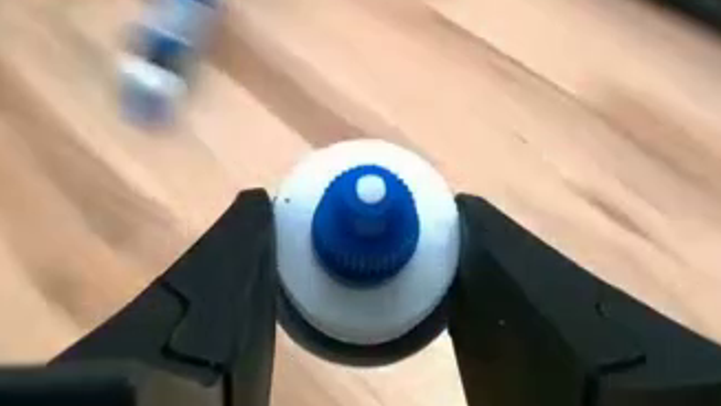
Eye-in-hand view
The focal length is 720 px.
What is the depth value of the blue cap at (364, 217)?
Maybe 8.7 centimetres.
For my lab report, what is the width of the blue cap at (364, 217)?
Probably around 1.3 centimetres.
